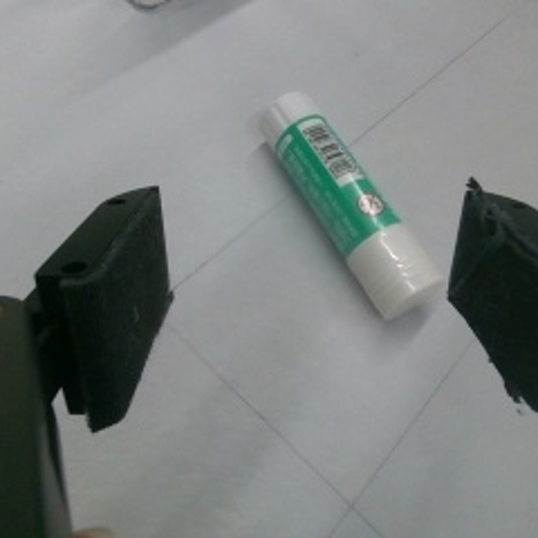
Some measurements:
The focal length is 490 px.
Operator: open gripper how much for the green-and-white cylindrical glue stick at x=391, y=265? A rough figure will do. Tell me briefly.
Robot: 2 centimeters or so.
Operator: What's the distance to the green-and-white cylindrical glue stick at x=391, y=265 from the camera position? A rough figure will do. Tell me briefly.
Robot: It's 17 centimeters away.
